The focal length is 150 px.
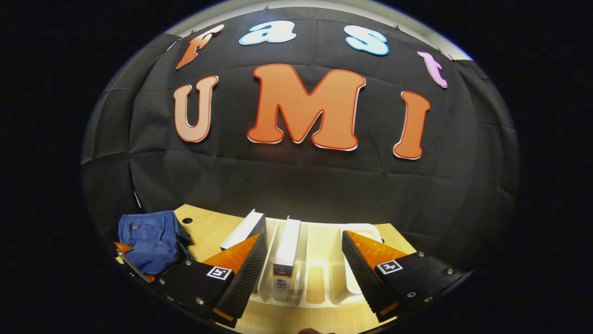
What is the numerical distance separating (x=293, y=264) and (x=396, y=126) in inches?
21.00

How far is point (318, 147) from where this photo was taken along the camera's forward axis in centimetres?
47.0

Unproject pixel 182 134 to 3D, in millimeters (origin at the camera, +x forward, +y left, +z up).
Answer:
(504, 519, 184)

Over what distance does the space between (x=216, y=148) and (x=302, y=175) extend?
34.8cm

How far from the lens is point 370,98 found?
1.291 ft

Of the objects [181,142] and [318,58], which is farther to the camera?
[181,142]

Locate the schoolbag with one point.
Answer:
[150,239]

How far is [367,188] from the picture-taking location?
512mm

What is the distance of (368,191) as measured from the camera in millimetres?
517

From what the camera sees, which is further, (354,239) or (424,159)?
(424,159)

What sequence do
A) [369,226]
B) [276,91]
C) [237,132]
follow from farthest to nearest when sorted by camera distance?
1. [237,132]
2. [276,91]
3. [369,226]

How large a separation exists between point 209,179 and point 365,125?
657 millimetres

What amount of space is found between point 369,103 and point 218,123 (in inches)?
20.65

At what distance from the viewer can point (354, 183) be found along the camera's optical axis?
510 millimetres

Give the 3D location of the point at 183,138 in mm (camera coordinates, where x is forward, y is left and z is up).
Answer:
(511, 514, 161)

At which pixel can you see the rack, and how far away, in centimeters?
(324, 278), 31.3 centimeters

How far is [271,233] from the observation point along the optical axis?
1.231 feet

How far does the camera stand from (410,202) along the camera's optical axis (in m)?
0.52

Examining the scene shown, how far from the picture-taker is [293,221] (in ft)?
0.96
